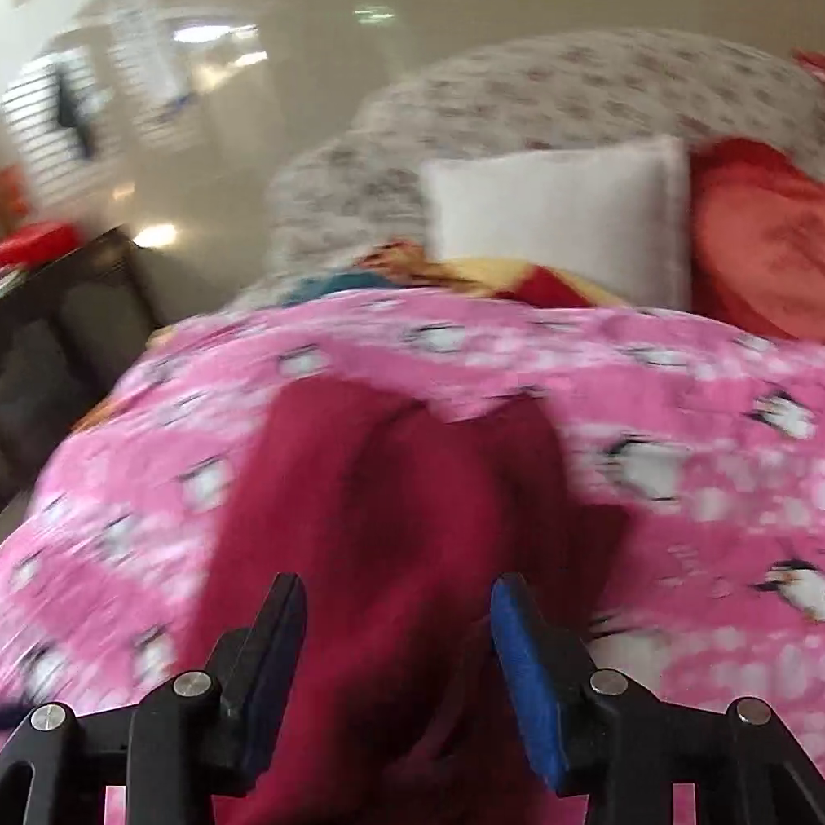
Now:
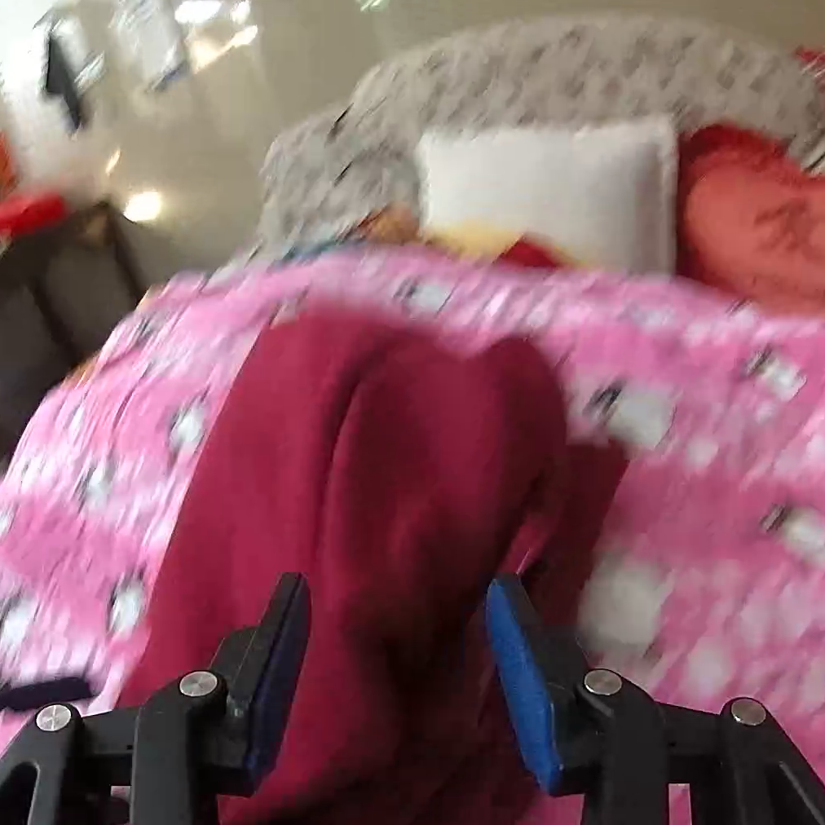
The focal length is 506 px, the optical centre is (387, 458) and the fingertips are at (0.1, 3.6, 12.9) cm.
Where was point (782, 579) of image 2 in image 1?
[785, 635]
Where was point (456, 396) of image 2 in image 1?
[465, 452]
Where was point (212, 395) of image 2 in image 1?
[226, 449]
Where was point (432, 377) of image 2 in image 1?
[440, 438]
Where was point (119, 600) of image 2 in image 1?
[143, 654]
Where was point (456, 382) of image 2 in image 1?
[464, 438]
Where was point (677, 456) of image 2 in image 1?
[685, 509]
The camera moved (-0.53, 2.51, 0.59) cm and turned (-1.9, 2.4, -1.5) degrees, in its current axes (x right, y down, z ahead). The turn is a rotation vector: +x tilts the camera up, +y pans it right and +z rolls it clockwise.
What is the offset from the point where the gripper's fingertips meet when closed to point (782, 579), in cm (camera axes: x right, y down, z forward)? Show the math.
In image 1: (785, 635)
Lens distortion: too large to triangulate
Estimated depth ≈ 16.2 cm
Right of the camera ≈ 16.8 cm
Down from the camera ≈ 5.1 cm
Offset = (right, down, depth) − fingertips = (16.8, 5.1, 16.2) − (0.1, 3.6, 12.9) = (16.7, 1.5, 3.3) cm
If I closed now, would that point be between the fingertips? no
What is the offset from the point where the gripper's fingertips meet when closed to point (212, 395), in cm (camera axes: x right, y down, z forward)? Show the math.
In image 1: (226, 449)
Lens distortion: too large to triangulate
Estimated depth ≈ 34.7 cm
Right of the camera ≈ -12.6 cm
Down from the camera ≈ -4.6 cm
Offset = (right, down, depth) − fingertips = (-12.6, -4.6, 34.7) − (0.1, 3.6, 12.9) = (-12.7, -8.2, 21.8) cm
If I closed now, would that point be between the fingertips? no
